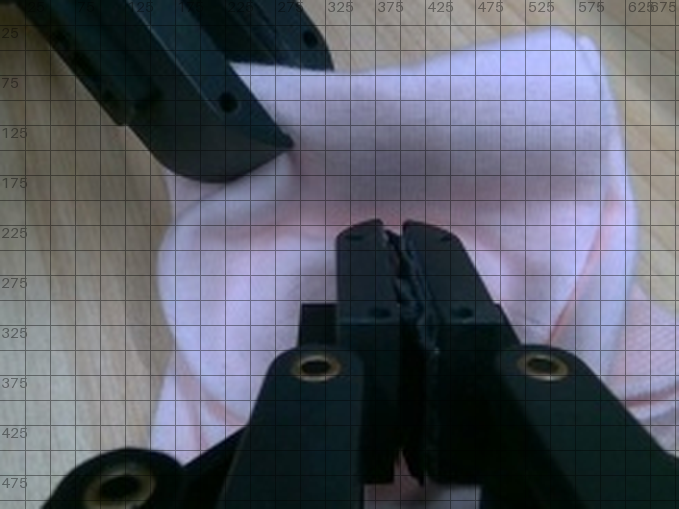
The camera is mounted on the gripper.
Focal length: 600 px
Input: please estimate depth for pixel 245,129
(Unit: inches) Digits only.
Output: 3.4
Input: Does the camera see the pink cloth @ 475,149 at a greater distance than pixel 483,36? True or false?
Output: false
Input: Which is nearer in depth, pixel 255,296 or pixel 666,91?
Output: pixel 255,296
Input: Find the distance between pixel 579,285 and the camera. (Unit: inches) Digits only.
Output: 3.8
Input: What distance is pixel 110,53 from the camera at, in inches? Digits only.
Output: 3.2
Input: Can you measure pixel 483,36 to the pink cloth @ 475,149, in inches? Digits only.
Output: 3.4
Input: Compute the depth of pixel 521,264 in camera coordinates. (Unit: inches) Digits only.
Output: 3.8
